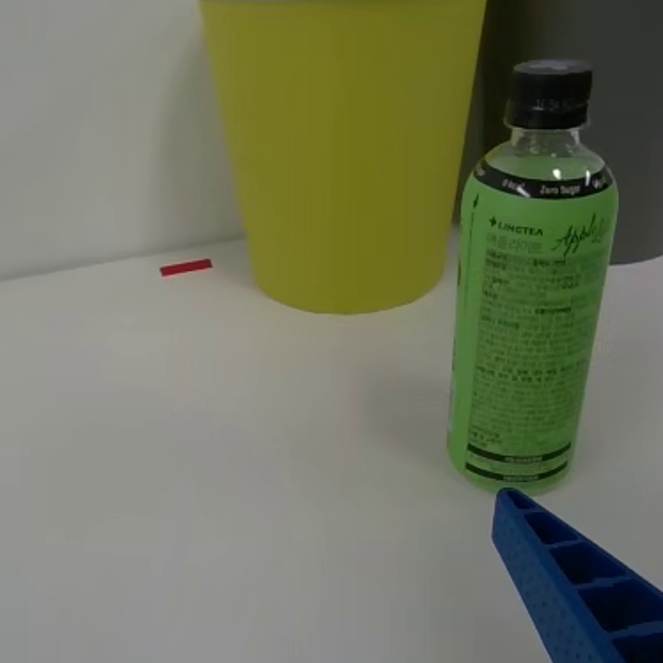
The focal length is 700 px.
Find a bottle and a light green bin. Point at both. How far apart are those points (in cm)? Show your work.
Bottle: pixel (530, 298), depth ≈ 29.4 cm
Light green bin: pixel (350, 128), depth ≈ 44.2 cm
Difference in the image plane ≈ 12.4 cm
Depth difference = 44.2 - 29.4 = 14.8 cm
Straight-line distance = √(difference in the image plane² + depth difference²) = √(12.4² + 14.8²) = 19.3 cm
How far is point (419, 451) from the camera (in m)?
0.387
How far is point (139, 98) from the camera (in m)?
0.586
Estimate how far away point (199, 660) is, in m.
0.286
